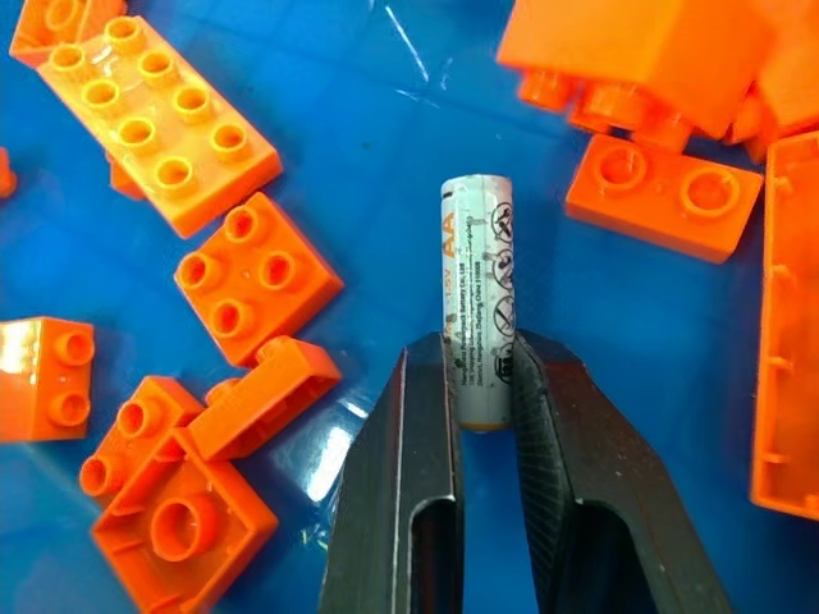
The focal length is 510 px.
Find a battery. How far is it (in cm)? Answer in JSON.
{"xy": [476, 201], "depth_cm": 9.7}
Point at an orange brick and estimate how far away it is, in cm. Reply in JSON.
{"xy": [46, 352], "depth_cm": 13.0}
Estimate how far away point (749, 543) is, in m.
0.09
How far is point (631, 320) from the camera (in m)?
0.10
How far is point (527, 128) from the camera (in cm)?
12.1
